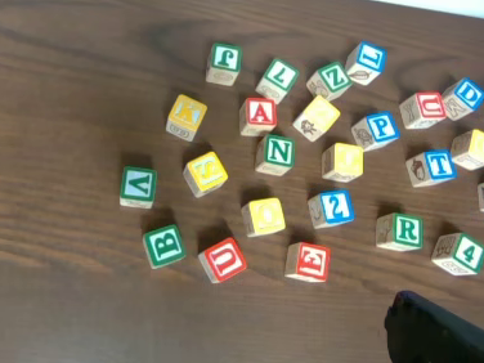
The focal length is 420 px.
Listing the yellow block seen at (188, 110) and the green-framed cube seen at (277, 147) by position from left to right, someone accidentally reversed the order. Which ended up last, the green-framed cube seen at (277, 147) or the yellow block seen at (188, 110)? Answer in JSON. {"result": "the yellow block"}
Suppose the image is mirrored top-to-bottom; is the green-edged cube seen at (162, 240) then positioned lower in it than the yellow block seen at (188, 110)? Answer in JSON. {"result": "no"}
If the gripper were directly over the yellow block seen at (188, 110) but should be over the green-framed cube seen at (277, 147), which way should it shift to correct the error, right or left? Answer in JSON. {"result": "right"}
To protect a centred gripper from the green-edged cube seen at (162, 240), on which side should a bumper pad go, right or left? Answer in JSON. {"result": "left"}
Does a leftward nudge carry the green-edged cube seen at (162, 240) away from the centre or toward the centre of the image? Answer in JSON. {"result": "away from the centre"}
